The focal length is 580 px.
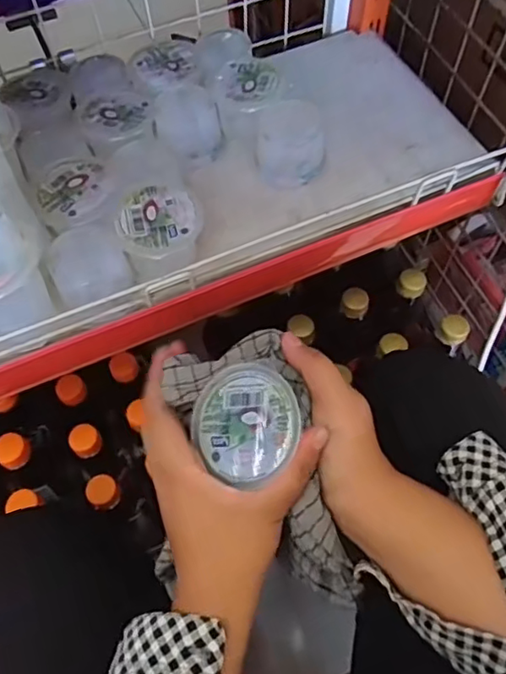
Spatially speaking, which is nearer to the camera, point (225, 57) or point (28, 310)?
point (28, 310)

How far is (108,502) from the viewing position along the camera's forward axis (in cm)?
56.3

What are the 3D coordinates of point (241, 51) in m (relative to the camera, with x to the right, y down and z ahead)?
(-0.011, -0.269, 0.529)

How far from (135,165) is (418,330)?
0.41 m

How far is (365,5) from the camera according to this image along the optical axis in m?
0.58

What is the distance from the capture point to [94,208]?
0.44 meters

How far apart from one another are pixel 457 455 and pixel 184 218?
255 mm

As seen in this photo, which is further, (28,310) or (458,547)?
(28,310)

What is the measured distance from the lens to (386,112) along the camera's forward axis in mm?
553

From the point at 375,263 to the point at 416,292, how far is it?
8.4cm

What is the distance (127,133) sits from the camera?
47.8 centimetres

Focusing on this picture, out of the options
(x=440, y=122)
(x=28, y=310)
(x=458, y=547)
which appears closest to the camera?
(x=458, y=547)

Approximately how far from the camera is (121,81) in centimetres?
51.2

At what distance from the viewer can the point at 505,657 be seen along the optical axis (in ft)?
1.00

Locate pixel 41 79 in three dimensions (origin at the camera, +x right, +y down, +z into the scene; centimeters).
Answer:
(-19.5, -23.8, 51.6)

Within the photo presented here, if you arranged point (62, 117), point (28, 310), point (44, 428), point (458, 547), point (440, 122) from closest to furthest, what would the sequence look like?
point (458, 547) < point (28, 310) < point (62, 117) < point (440, 122) < point (44, 428)

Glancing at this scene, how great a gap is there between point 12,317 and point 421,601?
32.1 cm

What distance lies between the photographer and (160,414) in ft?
1.16

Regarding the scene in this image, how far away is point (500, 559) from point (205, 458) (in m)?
0.17

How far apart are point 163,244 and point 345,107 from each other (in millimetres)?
259

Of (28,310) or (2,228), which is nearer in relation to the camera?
(2,228)

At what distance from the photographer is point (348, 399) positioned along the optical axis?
0.35m

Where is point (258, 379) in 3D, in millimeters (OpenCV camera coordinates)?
(3, 25, 348)
